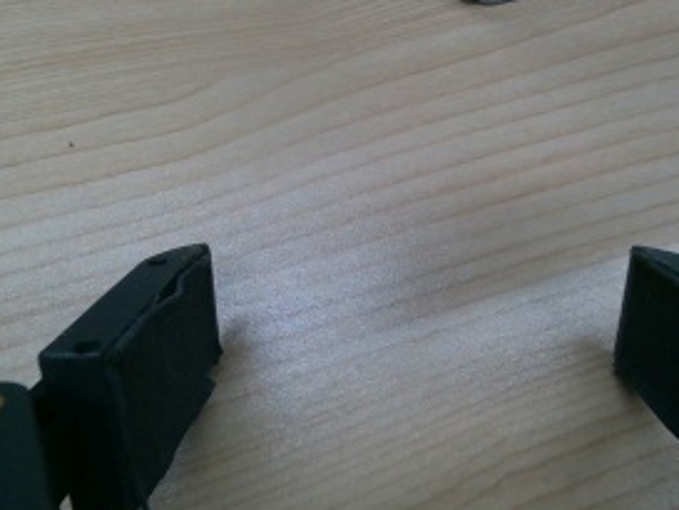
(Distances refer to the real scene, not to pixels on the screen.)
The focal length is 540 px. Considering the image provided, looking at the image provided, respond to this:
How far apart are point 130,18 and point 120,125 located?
0.039 meters

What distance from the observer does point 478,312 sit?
0.107 meters

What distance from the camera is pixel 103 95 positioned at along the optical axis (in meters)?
0.137

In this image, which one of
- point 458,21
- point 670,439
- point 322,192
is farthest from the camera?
point 458,21

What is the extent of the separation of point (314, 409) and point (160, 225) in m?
0.052

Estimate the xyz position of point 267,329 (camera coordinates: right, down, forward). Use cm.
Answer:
(-1.4, 1.5, 10.7)

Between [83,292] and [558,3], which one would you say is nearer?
[83,292]

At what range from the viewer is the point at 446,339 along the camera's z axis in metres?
0.105

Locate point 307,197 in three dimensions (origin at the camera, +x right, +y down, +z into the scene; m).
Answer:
(-0.007, -0.013, 0.121)

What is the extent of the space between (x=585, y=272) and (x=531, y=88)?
0.052 m

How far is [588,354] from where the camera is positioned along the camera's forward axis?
0.102 meters

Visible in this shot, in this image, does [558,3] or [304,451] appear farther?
[558,3]

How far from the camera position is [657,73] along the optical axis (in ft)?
0.444

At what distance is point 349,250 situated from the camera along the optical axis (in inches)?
4.51

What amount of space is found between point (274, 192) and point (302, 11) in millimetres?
61

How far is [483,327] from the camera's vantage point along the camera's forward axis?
0.105 metres

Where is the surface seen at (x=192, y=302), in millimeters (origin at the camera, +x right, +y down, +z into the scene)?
(-22, 7, 81)

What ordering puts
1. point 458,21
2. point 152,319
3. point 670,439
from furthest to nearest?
1. point 458,21
2. point 670,439
3. point 152,319

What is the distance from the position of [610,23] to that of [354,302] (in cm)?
10.9

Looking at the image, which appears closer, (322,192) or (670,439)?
(670,439)

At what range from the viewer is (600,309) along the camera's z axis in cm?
10.6

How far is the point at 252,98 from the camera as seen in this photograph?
13.5 cm

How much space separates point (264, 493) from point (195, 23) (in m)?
0.121
